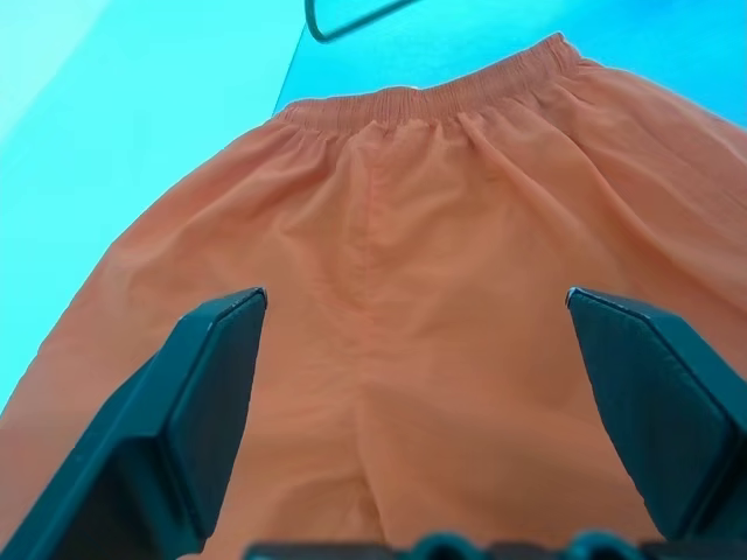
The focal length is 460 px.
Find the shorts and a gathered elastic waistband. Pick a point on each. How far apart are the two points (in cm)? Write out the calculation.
Shorts: pixel (416, 228), depth ≈ 27.5 cm
Gathered elastic waistband: pixel (519, 72), depth ≈ 31.1 cm
Gap across the image ≈ 13.3 cm
Depth gap = 31.1 - 27.5 = 3.6 cm
Total distance = sqrt(gap across the image^2 + depth gap^2) = sqrt(13.3^2 + 3.6^2) = 13.8 cm
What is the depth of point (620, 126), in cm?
26.0
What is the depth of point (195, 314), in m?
0.082
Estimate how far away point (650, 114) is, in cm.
25.6
